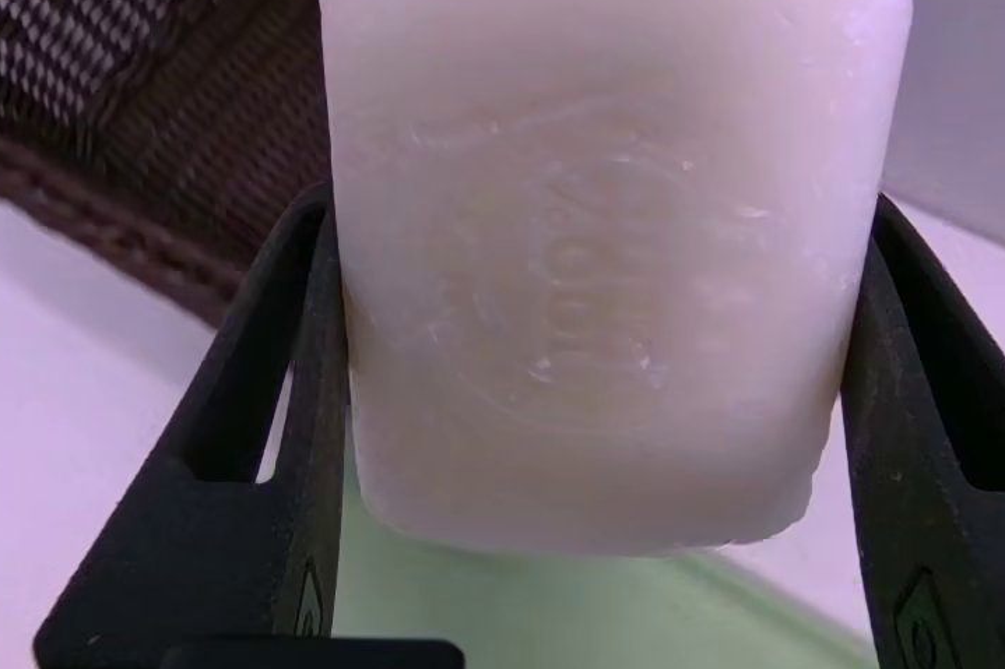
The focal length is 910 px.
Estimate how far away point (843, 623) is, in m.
0.281
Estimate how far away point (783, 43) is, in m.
0.091
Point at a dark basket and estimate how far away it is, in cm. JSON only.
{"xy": [76, 50], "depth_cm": 36.9}
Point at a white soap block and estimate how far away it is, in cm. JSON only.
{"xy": [615, 11], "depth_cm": 9.0}
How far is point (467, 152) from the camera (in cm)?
9.8
